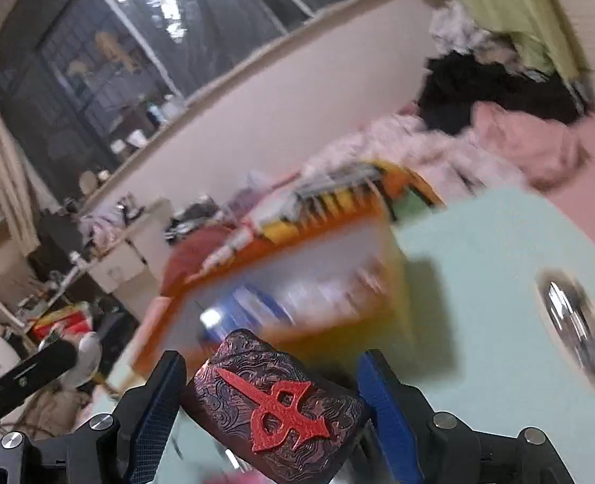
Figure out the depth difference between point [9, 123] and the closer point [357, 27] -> approximately 0.47 meters
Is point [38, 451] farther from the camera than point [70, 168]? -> no
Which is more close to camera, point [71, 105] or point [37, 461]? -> point [37, 461]
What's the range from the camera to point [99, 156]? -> approximately 1.72 meters
